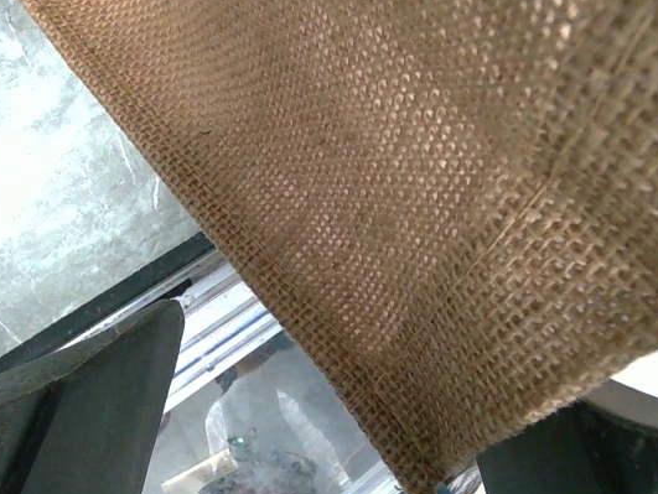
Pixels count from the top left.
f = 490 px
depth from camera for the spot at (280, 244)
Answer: about 10.2 centimeters
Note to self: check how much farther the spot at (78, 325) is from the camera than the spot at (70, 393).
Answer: about 20.1 centimeters
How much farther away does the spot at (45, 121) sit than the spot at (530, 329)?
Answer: about 15.5 centimeters
